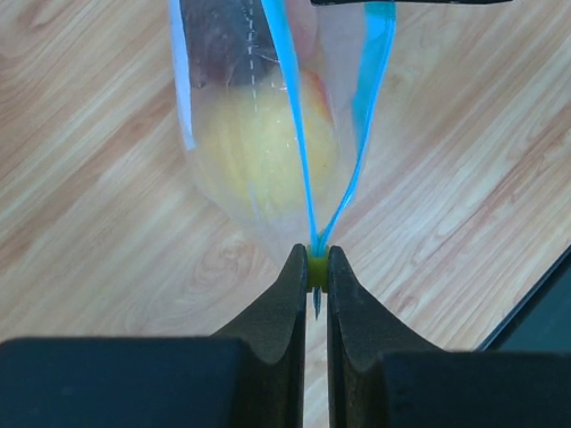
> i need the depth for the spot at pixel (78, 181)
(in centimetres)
Around 28.9 centimetres
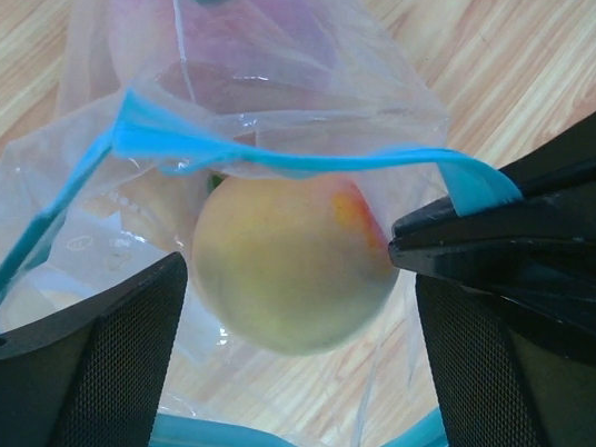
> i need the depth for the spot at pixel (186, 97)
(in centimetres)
Around 19.3 centimetres
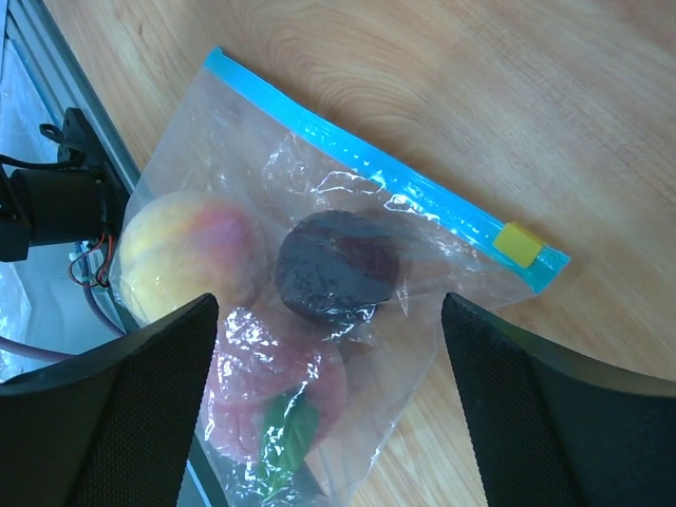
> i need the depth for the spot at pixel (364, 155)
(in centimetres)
Around 18.8 centimetres
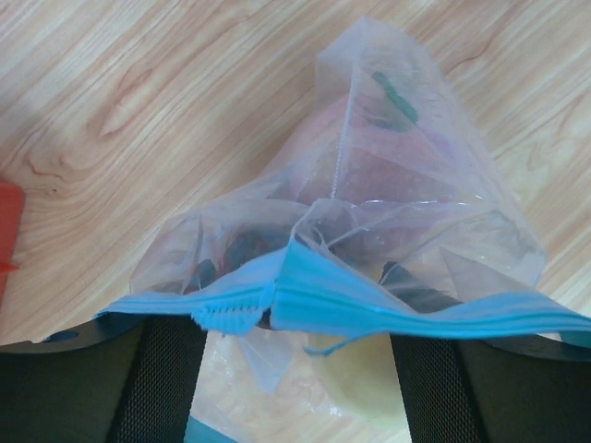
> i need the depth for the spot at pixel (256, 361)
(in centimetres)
Around 22.1 centimetres
